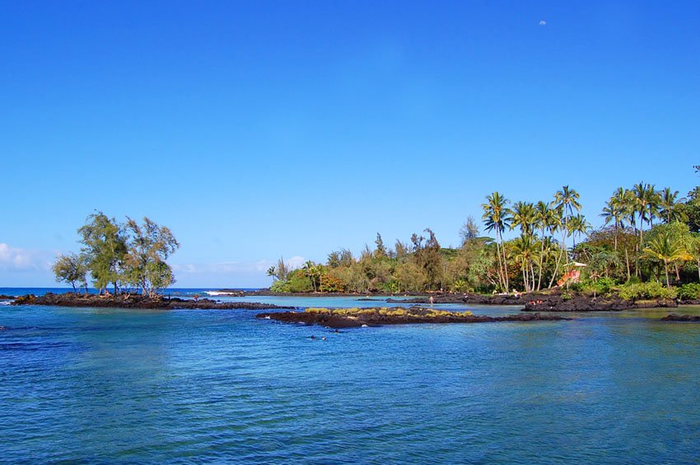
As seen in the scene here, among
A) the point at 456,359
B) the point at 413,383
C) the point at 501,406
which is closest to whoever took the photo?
the point at 501,406

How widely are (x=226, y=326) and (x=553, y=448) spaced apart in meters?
35.8

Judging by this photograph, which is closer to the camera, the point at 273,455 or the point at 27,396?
the point at 273,455

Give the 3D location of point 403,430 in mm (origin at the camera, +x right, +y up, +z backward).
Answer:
(1357, -4983, -13070)

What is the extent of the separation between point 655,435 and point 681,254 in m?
58.6

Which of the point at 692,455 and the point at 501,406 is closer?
the point at 692,455

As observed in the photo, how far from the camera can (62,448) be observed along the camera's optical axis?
12.0 m

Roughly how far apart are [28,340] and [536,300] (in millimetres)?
54911

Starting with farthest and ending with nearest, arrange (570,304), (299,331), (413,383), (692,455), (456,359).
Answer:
(570,304), (299,331), (456,359), (413,383), (692,455)

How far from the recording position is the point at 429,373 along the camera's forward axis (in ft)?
68.1

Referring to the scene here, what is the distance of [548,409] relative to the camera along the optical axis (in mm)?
15055

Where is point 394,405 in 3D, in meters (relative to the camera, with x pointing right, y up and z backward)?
(1.32, -5.19, -15.62)

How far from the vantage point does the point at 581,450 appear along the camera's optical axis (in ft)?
38.1

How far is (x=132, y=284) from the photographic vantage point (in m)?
70.8

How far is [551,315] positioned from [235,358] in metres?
34.7

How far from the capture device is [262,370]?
21.9m

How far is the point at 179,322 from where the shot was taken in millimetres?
46656

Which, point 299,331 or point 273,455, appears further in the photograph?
point 299,331

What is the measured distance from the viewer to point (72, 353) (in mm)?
26609

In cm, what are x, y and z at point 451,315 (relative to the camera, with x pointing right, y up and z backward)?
(945, -769, -4828)

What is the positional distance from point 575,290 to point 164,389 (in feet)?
230

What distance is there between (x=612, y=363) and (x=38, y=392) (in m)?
22.6

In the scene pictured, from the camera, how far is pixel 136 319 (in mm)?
49031
